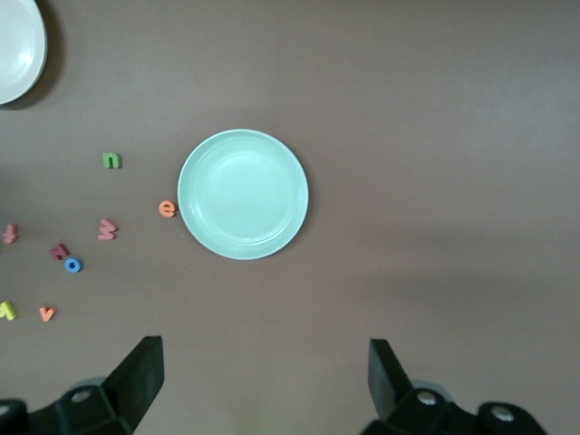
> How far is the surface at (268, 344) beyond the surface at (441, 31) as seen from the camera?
10.8 centimeters more distance.
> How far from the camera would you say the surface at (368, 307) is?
The camera is 58.5 centimeters from the surface at (368, 307).
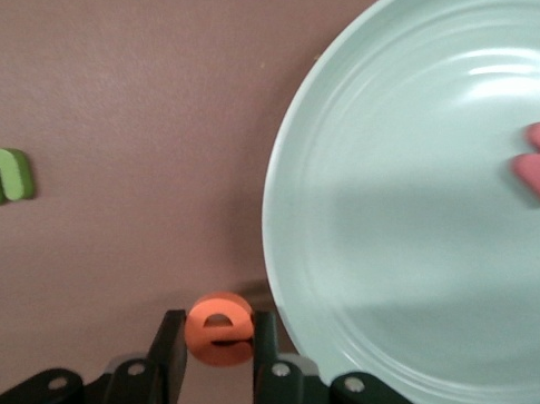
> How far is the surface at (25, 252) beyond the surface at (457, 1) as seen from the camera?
3.1 centimeters more distance.
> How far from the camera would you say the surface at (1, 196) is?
The camera is 18.8 centimeters from the surface at (1, 196).
